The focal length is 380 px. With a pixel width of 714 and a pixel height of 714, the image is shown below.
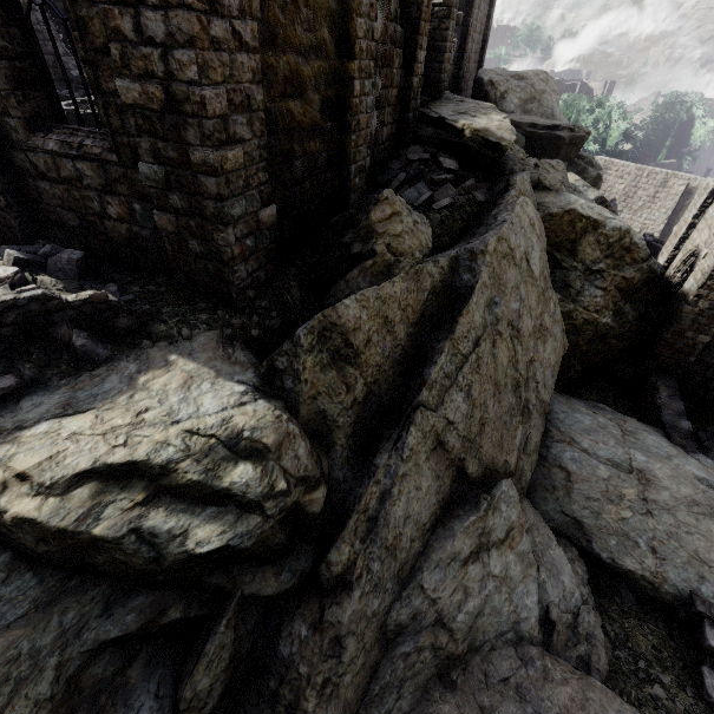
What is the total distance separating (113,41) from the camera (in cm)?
453

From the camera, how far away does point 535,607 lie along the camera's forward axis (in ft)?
24.9

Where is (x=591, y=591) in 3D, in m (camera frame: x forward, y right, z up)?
(9.46, 5.86, -5.87)

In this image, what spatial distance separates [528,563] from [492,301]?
5.78m

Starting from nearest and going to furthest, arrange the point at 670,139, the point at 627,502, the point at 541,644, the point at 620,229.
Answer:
the point at 541,644 < the point at 627,502 < the point at 620,229 < the point at 670,139

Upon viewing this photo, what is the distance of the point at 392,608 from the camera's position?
595cm

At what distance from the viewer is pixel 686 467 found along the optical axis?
10.9 meters

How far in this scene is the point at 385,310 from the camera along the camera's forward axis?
687cm

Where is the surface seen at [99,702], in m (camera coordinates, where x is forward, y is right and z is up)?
(3.97, -2.72, -3.65)

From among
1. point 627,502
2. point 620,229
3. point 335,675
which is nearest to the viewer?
point 335,675

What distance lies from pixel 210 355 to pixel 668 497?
11907mm

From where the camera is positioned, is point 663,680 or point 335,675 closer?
point 335,675

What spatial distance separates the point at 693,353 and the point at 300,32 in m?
17.1

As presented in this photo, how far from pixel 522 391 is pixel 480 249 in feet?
12.8

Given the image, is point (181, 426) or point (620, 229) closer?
point (181, 426)

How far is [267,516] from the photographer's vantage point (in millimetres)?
4491

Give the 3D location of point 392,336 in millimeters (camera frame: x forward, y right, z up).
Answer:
(7114, 663, 376)

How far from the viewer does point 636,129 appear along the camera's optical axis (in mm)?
44655

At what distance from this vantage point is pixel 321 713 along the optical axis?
179 inches

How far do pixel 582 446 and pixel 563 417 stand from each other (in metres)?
1.14

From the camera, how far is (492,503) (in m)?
7.68

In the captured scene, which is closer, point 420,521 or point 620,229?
point 420,521

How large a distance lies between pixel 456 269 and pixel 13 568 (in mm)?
8808
